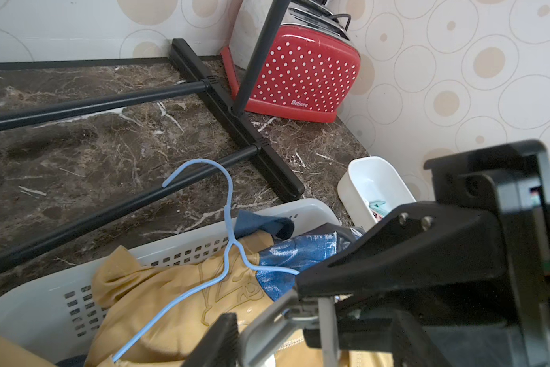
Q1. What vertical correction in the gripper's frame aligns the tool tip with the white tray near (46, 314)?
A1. 9.7 centimetres down

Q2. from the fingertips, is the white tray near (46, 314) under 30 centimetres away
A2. yes

